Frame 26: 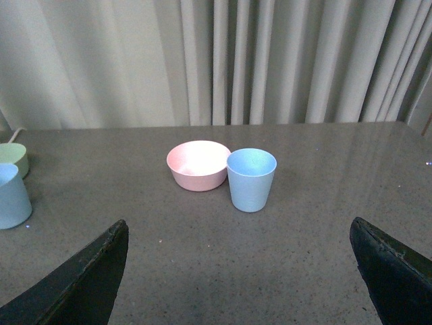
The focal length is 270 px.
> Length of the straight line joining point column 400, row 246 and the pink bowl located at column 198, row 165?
47.7 centimetres.
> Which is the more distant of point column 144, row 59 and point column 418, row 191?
Point column 144, row 59.
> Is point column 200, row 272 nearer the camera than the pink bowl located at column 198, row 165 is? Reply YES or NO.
YES.
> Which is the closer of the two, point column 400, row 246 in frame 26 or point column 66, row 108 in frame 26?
Point column 400, row 246 in frame 26.
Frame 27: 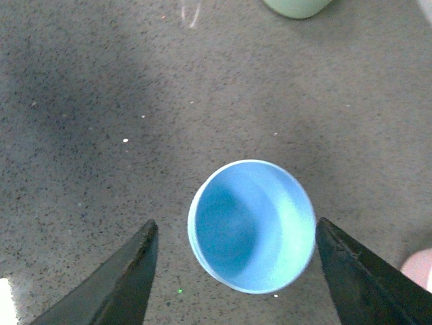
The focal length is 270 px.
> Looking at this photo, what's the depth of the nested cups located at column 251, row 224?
23.5 centimetres.
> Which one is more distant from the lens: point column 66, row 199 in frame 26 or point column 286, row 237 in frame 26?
Point column 66, row 199 in frame 26.
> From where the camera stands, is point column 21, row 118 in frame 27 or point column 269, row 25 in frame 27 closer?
Point column 21, row 118 in frame 27.
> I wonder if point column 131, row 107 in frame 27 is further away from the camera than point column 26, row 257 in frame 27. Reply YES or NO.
YES.
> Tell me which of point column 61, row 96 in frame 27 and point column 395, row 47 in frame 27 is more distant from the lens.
Point column 395, row 47 in frame 27.
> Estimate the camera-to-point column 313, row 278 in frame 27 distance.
25.5 centimetres.
